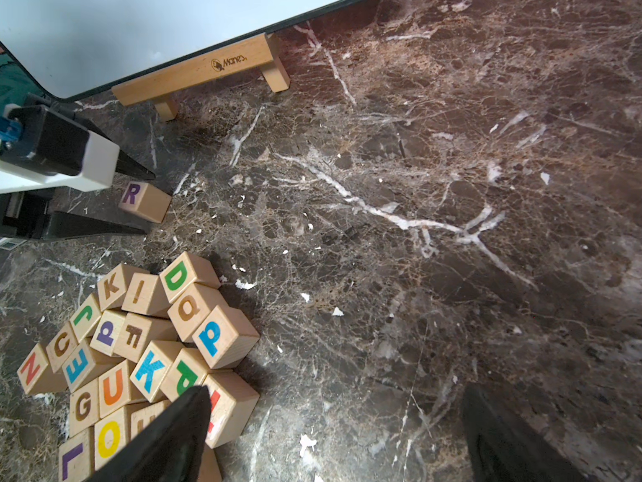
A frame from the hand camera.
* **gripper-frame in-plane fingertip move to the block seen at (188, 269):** 0.115 m to the left and 0.033 m down
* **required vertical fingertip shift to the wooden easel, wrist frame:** 0.114 m up
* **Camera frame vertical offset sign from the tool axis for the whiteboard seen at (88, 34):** up
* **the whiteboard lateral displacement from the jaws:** 0.248 m to the left
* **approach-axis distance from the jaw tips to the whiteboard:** 0.275 m
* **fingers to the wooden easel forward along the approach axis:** 0.230 m
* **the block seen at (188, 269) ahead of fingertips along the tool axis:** 0.126 m
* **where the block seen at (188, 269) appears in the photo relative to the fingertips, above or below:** above
